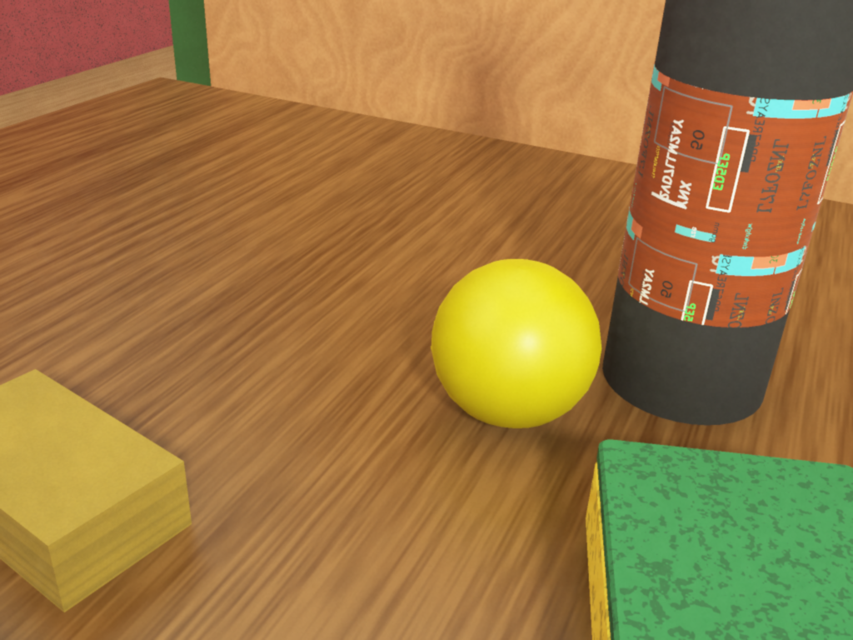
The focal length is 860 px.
does the ball at column 516, row 343 sit further than 6 inches away from the lens
(Y/N)

Y

does the camera sit more than 5.9 inches from the point at column 57, row 314
(Y/N)

Y

Could you estimate how far the block at column 79, row 491 is from the camera (inches)? Tell me briefly.

Approximately 8.9 inches.

